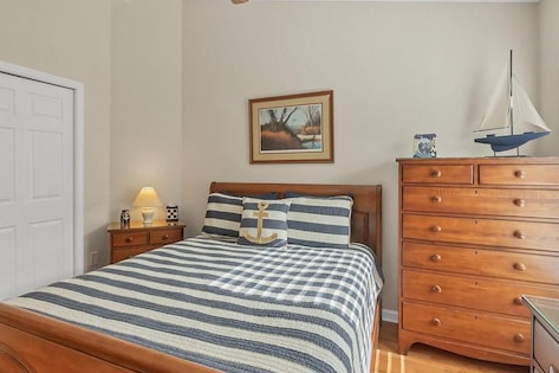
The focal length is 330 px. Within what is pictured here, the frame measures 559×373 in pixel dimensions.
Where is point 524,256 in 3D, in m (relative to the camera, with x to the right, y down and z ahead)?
(1.42, 0.40, 2.12)

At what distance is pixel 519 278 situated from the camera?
6.98 ft

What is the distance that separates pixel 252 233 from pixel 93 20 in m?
2.50

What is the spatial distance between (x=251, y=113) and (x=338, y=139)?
2.94 ft

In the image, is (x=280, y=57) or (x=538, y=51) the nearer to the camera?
(x=538, y=51)

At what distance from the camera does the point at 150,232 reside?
9.89ft

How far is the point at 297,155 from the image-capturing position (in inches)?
123

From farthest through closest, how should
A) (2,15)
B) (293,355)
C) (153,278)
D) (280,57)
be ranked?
(280,57)
(2,15)
(153,278)
(293,355)

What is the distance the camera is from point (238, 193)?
3225 mm

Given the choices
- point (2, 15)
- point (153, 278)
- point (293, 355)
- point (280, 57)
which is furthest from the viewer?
point (280, 57)

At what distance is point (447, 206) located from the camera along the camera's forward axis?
225cm

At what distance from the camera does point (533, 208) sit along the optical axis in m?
2.09

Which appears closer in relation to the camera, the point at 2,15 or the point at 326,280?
the point at 326,280

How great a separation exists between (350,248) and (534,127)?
1535 mm

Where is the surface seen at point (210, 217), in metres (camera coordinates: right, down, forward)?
(-0.61, 0.26, 2.91)

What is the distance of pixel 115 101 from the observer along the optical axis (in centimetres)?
318

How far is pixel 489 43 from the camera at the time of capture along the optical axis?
262cm

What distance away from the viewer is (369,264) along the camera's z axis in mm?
2323

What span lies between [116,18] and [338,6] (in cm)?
215

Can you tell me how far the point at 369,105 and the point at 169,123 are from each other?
202 cm

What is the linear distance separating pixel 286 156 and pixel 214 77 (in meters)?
1.15

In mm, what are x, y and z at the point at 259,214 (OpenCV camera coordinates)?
(-162, 212, 2568)

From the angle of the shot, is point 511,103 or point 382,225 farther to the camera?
point 382,225
